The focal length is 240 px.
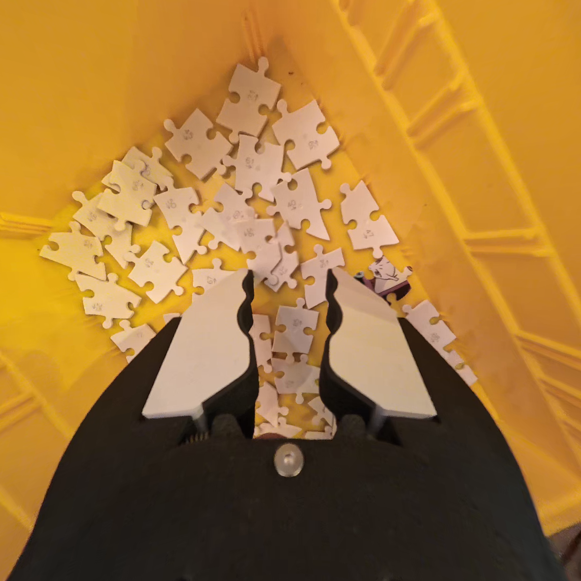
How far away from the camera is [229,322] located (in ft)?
0.292

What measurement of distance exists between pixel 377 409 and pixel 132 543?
0.176 feet

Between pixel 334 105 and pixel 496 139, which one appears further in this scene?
pixel 334 105

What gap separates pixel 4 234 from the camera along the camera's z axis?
133 millimetres

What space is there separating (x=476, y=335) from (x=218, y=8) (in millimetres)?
188

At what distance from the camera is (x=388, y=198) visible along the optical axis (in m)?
0.124

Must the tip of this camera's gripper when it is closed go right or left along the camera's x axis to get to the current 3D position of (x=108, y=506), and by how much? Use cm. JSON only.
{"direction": "left", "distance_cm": 3.2}

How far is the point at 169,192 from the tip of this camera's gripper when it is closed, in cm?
8.1

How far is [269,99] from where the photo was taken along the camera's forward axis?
0.128m

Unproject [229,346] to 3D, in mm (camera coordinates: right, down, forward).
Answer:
(-20, 18, 79)

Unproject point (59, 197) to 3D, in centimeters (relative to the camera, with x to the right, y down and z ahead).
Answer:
(-12.7, -5.1, 13.4)

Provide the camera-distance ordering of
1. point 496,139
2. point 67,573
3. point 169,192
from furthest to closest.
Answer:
1. point 169,192
2. point 496,139
3. point 67,573

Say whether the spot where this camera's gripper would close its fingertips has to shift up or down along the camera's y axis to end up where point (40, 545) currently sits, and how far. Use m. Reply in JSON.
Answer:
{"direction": "down", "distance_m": 0.054}

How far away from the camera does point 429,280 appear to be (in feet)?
0.442

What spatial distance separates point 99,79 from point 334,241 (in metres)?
0.124

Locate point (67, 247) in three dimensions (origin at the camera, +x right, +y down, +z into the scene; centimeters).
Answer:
(-13.2, -2.5, 14.4)

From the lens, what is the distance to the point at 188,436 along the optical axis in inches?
2.41

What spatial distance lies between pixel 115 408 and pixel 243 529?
0.143ft

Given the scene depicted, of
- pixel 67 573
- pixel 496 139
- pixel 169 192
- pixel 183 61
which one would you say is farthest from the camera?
pixel 169 192

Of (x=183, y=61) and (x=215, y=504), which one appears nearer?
(x=215, y=504)

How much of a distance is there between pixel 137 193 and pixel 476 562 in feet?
0.589

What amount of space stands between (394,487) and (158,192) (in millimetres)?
163

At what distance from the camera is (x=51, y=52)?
81 mm

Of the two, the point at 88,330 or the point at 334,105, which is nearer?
the point at 334,105

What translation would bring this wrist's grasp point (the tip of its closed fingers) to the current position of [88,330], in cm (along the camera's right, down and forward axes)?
(-12.3, 3.4, 0.5)

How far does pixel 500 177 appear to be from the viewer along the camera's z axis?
6.9 cm

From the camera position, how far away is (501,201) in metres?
0.073
